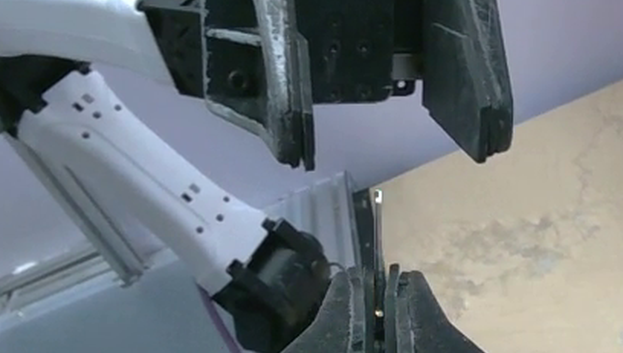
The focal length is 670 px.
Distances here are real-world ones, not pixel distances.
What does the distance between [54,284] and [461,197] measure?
1.996 ft

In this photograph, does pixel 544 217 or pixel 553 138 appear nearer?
pixel 544 217

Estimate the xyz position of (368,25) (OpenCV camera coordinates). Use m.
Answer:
(0.019, -0.049, 0.212)

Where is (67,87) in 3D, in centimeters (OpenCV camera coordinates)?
(-17.7, -6.6, 51.0)

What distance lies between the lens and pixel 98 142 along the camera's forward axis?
0.509m

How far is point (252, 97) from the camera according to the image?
19.5 centimetres

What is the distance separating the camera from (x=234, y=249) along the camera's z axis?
52.2 cm

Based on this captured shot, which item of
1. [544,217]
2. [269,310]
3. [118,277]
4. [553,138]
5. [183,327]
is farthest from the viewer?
[118,277]

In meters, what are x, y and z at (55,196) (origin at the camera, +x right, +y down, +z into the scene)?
(-0.299, 0.022, 0.828)

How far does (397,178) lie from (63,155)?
1.338 ft

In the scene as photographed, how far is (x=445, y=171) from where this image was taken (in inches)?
30.35

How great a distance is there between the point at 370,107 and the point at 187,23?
49.2cm

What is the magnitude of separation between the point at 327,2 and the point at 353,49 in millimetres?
17

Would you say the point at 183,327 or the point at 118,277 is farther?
the point at 118,277

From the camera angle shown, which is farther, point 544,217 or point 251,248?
point 544,217

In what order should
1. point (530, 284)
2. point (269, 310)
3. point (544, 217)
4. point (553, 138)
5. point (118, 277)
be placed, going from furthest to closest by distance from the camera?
1. point (118, 277)
2. point (553, 138)
3. point (544, 217)
4. point (530, 284)
5. point (269, 310)

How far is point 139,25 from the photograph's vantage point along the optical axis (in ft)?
1.195

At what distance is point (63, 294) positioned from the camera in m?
0.968

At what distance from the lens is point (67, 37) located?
1.355 feet

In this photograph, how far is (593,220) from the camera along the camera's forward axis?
1.977ft

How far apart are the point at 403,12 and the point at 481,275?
452 mm

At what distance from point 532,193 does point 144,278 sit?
1.670ft

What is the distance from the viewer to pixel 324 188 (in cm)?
85.3
